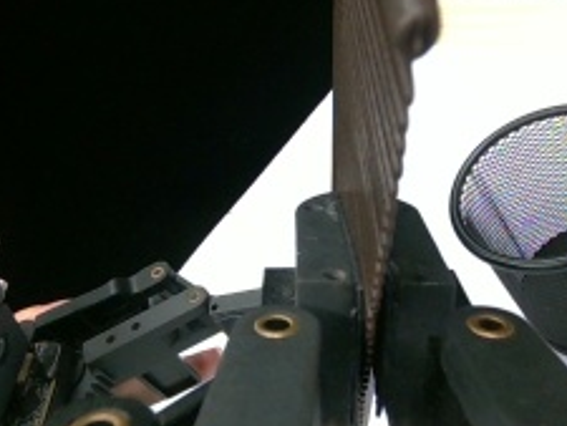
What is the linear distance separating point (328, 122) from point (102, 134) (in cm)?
60.9

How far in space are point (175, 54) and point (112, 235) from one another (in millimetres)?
372

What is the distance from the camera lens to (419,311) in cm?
7.7

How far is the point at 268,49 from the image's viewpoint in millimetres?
1209

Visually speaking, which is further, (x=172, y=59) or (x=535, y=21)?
(x=172, y=59)

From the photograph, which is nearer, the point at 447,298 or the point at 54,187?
the point at 447,298

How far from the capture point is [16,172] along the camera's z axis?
0.944 m

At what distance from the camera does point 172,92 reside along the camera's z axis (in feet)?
3.558

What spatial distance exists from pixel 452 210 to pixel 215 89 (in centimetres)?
95.2

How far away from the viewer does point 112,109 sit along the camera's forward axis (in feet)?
3.343

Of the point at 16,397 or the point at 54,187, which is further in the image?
the point at 54,187

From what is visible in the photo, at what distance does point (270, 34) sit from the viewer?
120.5 cm

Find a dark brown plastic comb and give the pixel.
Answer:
(379,66)

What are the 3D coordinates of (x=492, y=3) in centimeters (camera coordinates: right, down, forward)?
(20.9, -20.9, 53.4)

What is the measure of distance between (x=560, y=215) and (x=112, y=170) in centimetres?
88.9

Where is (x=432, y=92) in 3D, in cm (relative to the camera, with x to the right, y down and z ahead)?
(13.1, -10.6, 47.6)

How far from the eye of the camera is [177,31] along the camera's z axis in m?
1.066

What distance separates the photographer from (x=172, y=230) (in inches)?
44.89
